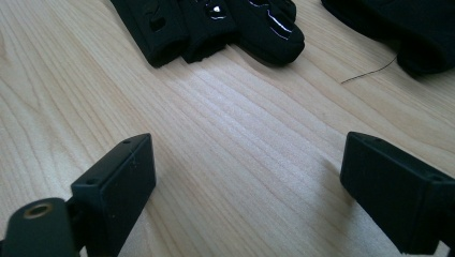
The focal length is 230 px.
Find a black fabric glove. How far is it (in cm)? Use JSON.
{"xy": [272, 39], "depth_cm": 12.4}
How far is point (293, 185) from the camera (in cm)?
10.0
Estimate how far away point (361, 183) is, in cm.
7.8
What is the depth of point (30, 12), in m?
0.158
